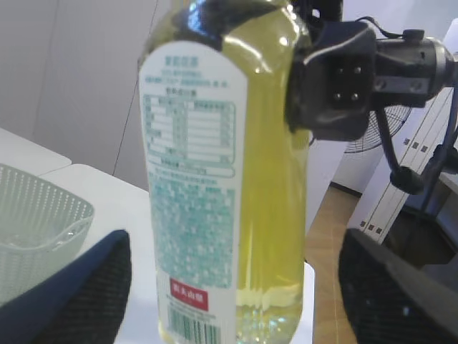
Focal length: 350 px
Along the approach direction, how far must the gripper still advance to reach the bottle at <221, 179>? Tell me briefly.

Something like 9 millimeters.

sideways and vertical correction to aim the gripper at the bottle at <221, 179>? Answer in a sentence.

5 millimeters to the left and 24 millimeters up should do it.

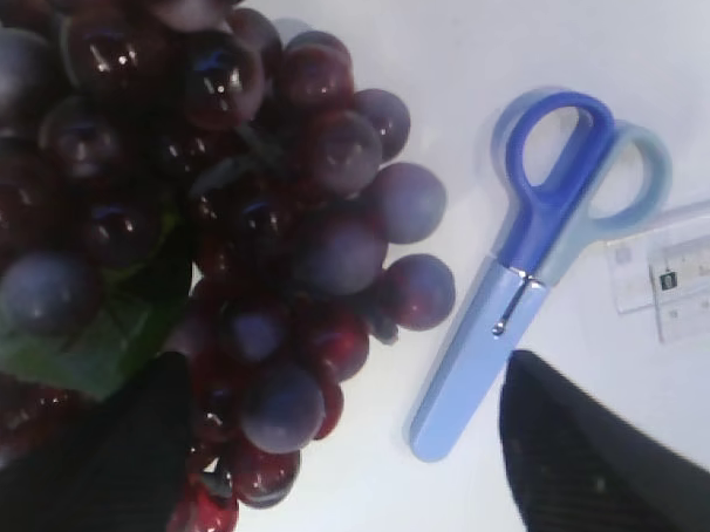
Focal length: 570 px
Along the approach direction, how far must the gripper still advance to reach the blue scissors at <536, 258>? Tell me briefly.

Something like 60 millimeters.

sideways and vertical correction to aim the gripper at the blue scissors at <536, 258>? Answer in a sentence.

58 millimeters to the right and 5 millimeters up should do it.

